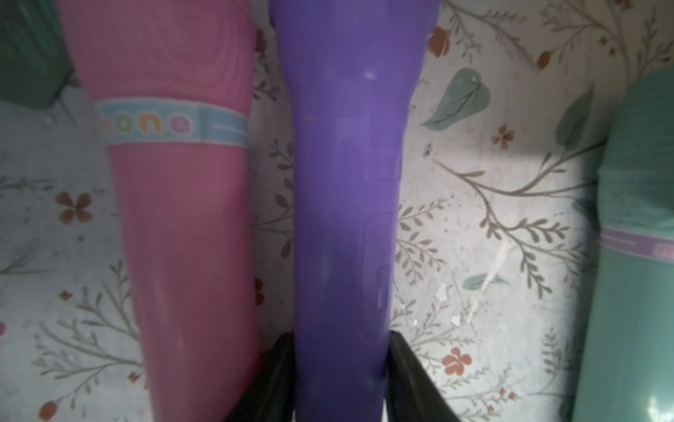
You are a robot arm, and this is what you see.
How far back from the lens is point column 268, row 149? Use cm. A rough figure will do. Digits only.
10
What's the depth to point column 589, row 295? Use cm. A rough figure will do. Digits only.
12
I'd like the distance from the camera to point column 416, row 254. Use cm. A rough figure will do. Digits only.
11
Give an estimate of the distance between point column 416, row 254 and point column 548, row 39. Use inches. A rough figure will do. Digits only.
4
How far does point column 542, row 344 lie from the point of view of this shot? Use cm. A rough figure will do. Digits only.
12
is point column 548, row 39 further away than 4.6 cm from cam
yes
